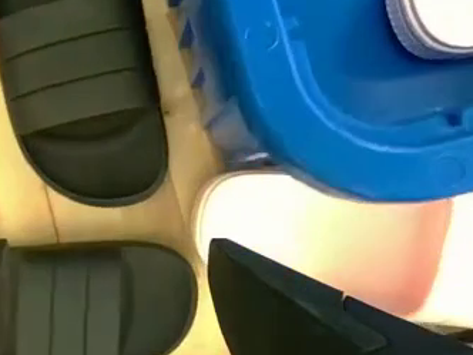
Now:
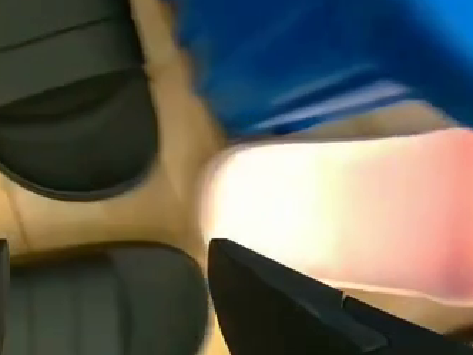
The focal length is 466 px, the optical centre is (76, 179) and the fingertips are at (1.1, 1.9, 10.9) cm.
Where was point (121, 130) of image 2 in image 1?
[138, 153]
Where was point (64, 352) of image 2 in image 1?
[76, 323]
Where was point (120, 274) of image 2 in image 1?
[127, 267]
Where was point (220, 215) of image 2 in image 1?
[213, 226]
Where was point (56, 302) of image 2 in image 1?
[74, 285]
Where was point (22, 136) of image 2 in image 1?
[60, 151]
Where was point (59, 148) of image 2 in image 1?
[87, 163]
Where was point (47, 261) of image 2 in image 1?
[70, 251]
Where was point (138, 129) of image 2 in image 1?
[152, 152]
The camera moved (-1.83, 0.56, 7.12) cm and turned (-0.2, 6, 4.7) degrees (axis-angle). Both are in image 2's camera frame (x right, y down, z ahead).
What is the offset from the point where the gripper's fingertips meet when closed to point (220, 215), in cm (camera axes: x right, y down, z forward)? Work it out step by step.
Match in image 1: (213, 226)
Lens distortion: small
With the camera's turn undone = (213, 226) rotated by (0.2, -6, -4.7) degrees = (165, 214)
Shift in x = 165 - 220 = -55 px
Pixels from centre = 165 - 76 = 89 px
Depth = (focal length * move right - pixels from centre * move ahead) / shift = (466 * (-1.83) - 89 * 7.12) / (-55) = (-852.78 - 633.68) / (-55) = -1486.46 / (-55) = 27.0 cm
Right of the camera = (x - centre x) * depth / focal length = (220 - 76) * 27.0 / 466 = 8.3 cm
Down from the camera = (y - centre y) * depth / focal length = (215 - 179) * 27.0 / 466 = 2.1 cm
From the fingertips = (right, down, depth) - fingertips = (8.3, 2.1, 27.0) - (1.1, 1.9, 10.9) = (7.2, 0.2, 16.1) cm
Between the fingers? no
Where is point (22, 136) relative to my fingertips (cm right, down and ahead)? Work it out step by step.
Match in image 1: (60, 151)
Lens distortion: small
With the camera's turn undone = (60, 151) rotated by (0.2, -6, -4.7) degrees = (8, 153)
Shift in y = 153 - 136 = 17 px
Pixels from centre = 153 - 179 = -26 px
Depth = (focal length * move down - pixels from centre * move ahead) / shift = (466 * 0.56 - (-26) * 7.12) / 17 = (260.96 - (-185.12)) / 17 = 446.08 / 17 = 26.2 cm
Right of the camera = (x - centre x) * depth / focal length = (22 - 76) * 26.2 / 466 = -3.0 cm
Down from the camera = (y - centre y) * depth / focal length = (136 - 179) * 26.2 / 466 = -2.4 cm
From the fingertips = (right, down, depth) - fingertips = (-3.0, -2.4, 26.2) - (1.1, 1.9, 10.9) = (-4.1, -4.3, 15.3) cm
Between the fingers? no
